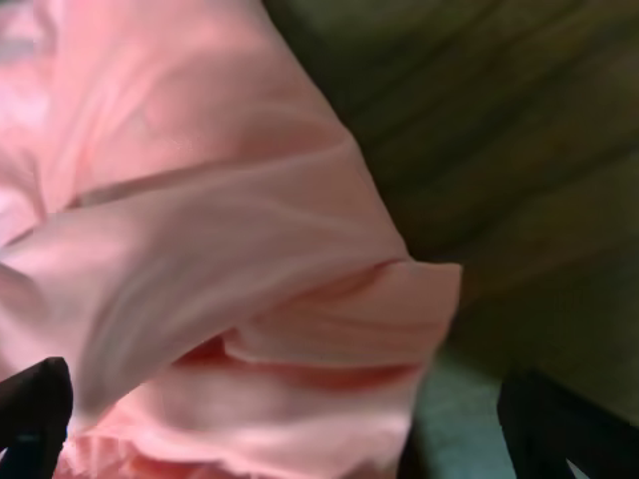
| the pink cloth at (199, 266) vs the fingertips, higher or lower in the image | Higher |
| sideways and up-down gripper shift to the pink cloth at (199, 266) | Left 2.0 cm, up 2.4 cm |
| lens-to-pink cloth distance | 9.9 cm |
